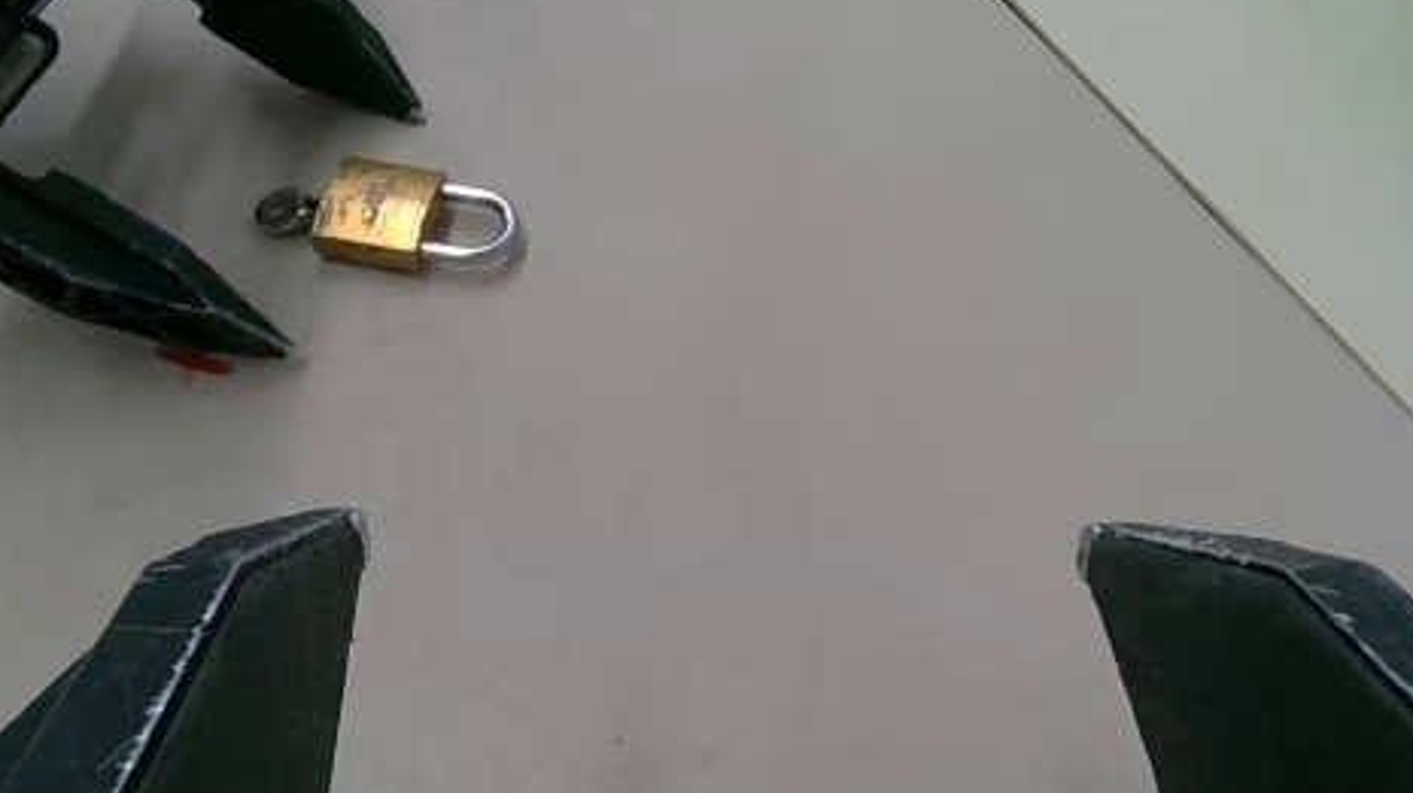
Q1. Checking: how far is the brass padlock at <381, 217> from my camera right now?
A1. ~9.8 inches.

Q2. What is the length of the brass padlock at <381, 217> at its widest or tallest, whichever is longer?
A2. ~2.2 inches.

